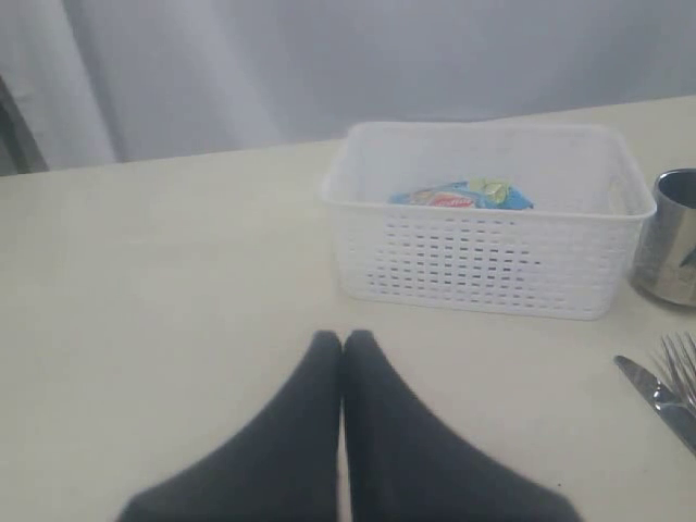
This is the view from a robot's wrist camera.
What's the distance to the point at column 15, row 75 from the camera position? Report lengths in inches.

About 28 in.

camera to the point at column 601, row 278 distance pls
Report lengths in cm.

Depth: 35 cm.

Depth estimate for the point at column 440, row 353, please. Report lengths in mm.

Somewhere near 363 mm.

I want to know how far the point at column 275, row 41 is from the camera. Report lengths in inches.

It's about 29 in away.

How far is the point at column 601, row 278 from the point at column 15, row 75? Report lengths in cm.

That's roughly 74 cm.

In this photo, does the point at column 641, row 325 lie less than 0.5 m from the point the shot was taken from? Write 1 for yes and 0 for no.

1

